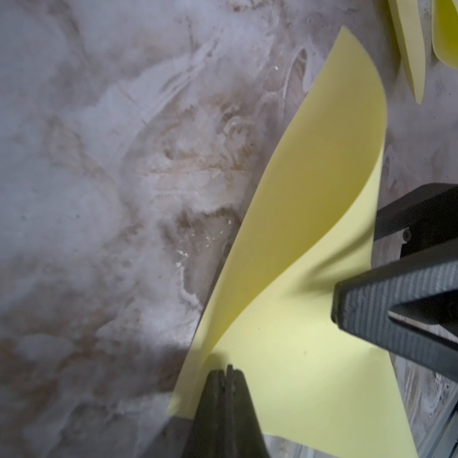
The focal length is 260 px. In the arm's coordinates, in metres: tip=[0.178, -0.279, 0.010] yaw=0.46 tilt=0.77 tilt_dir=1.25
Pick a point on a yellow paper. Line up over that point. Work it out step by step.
Yellow paper: at (445, 48)
Going straight down, the gripper lands at: (220, 375)
Offset right in the picture ≈ 0.231 m
Offset up in the picture ≈ 0.210 m
Picture right, in the arm's axes = (cos(yaw), sin(yaw)) = (cos(0.46), sin(0.46)) = (0.896, 0.444)
Picture up, in the arm's axes = (-sin(yaw), cos(yaw)) = (-0.444, 0.896)
Move = offset right * picture right + offset up * picture up = 0.231 * (0.896, 0.444) + 0.210 * (-0.444, 0.896) = (0.114, 0.291) m
Goal = tip + move = (0.178, -0.279) + (0.114, 0.291) = (0.292, 0.012) m
Distance to move = sqrt(0.114^2 + 0.291^2) = 0.313 m
Lined up already (within 0.02 m)? 0.313 >= 0.02, so no
